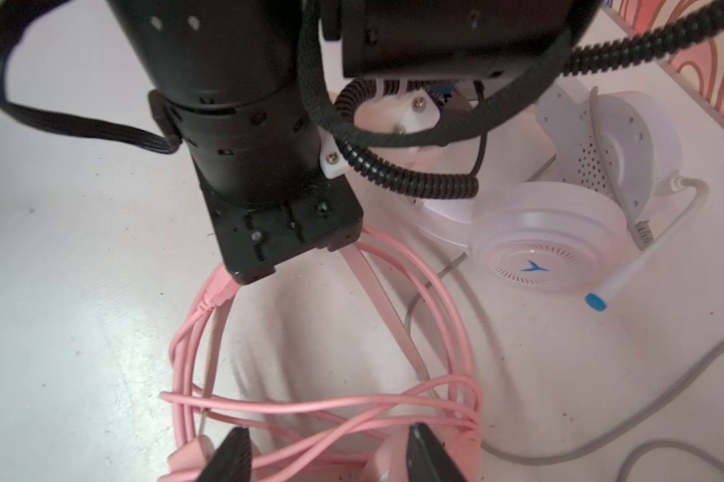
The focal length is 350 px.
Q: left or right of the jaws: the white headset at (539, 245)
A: right
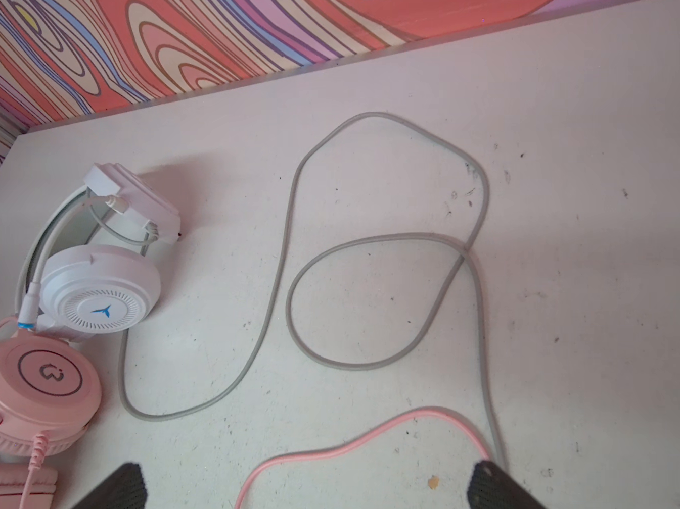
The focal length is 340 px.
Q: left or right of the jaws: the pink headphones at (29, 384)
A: left
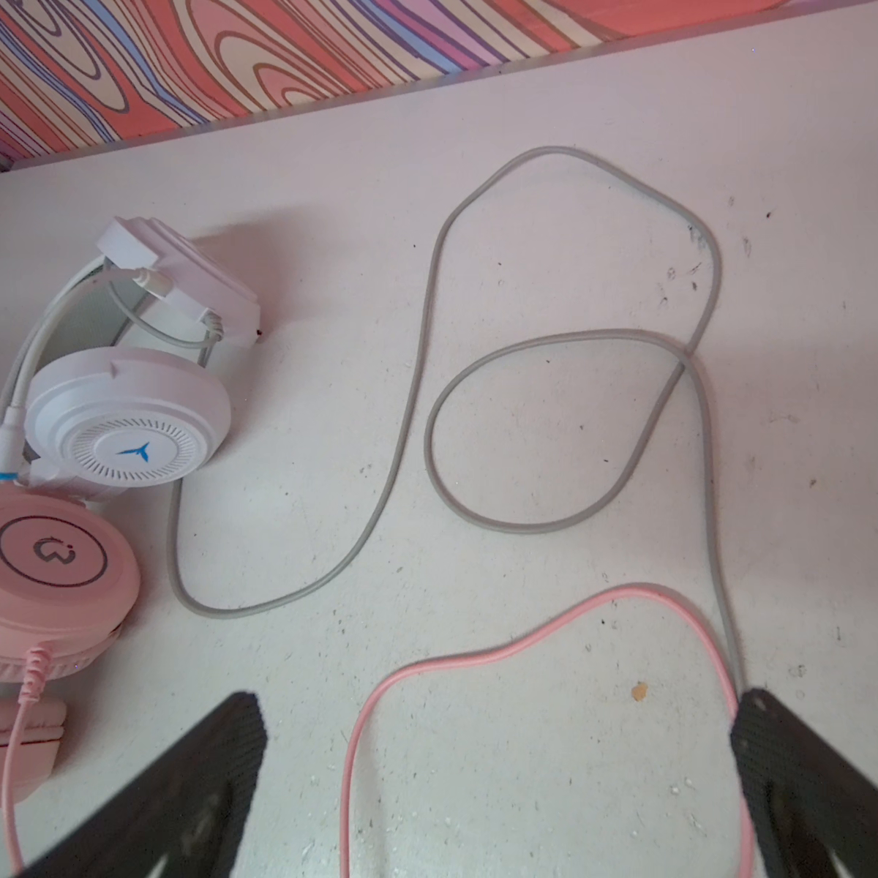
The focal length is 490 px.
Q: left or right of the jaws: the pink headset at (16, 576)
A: left
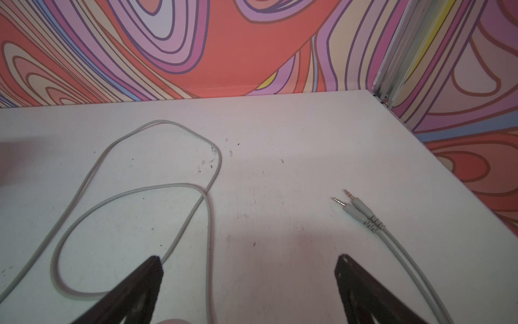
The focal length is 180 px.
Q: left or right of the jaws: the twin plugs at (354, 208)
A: right
